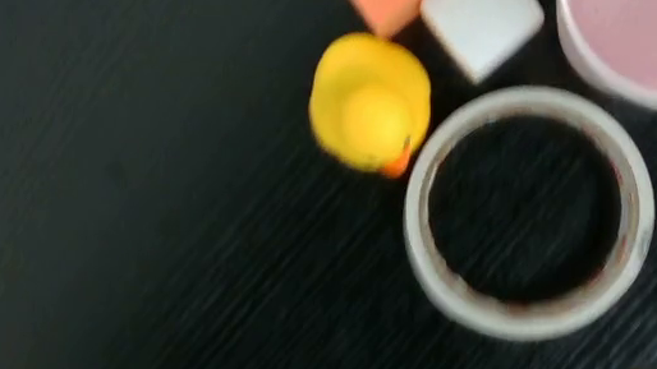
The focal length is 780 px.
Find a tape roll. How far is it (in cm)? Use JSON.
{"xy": [554, 318], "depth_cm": 30.7}
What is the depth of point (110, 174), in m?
0.330
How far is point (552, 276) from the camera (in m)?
0.316
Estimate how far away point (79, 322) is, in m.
0.330
